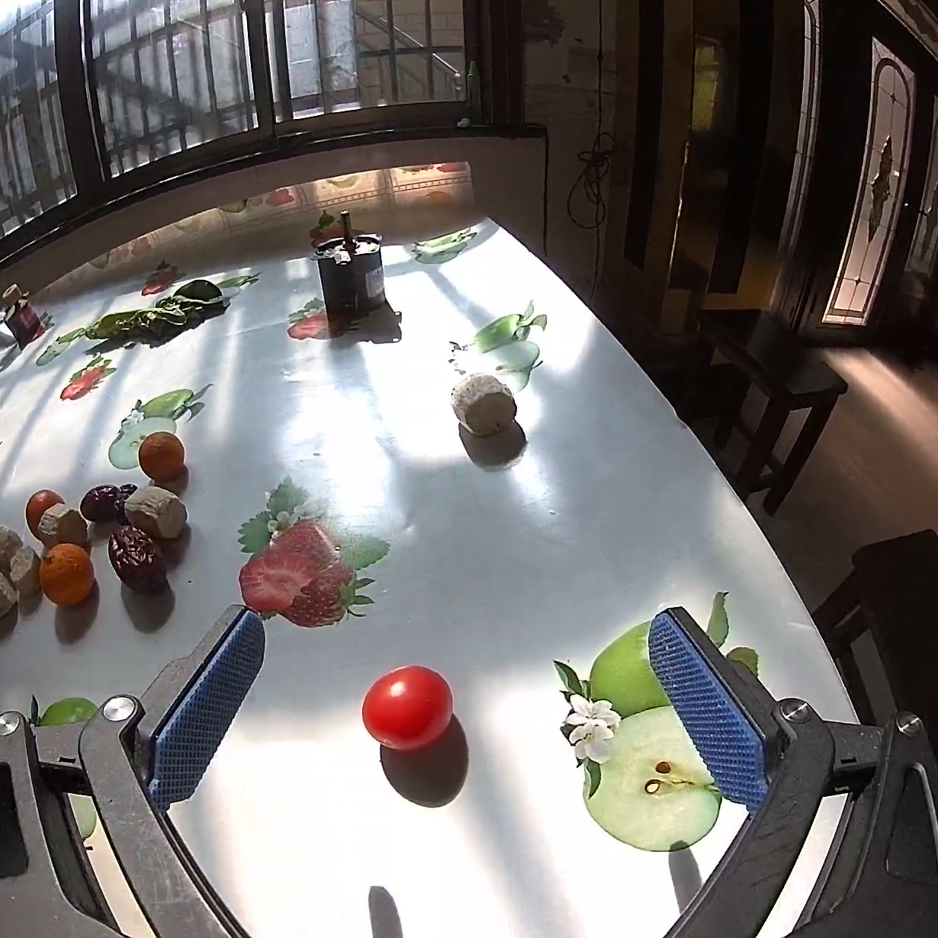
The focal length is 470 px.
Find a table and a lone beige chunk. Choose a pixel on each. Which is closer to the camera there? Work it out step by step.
Table: at (539, 556), depth ≈ 20.8 cm
Lone beige chunk: at (483, 403), depth ≈ 25.3 cm
Depths: 20.8 < 25.3
Answer: table
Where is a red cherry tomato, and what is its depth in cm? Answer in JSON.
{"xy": [407, 706], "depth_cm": 13.8}
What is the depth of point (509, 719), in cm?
15.7
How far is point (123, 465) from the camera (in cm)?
26.9
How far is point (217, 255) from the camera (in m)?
0.56
